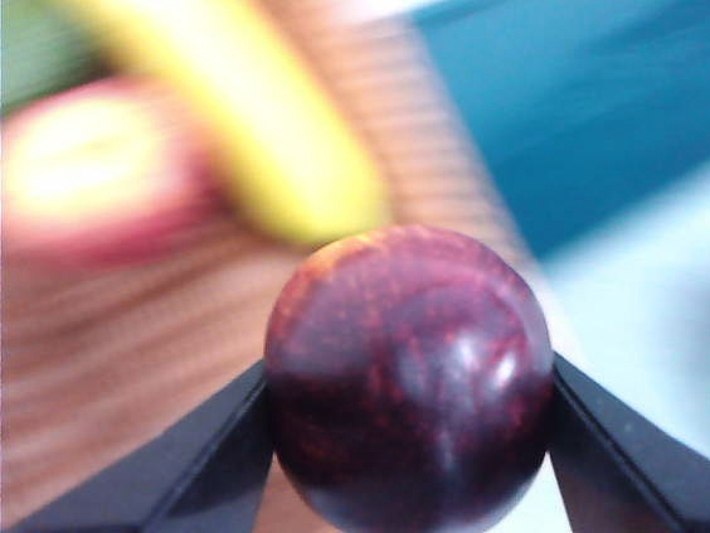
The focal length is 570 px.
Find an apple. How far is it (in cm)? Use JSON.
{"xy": [409, 357], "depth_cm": 8.8}
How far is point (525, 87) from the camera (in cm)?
31.8
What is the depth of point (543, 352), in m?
0.099
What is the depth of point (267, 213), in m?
0.242
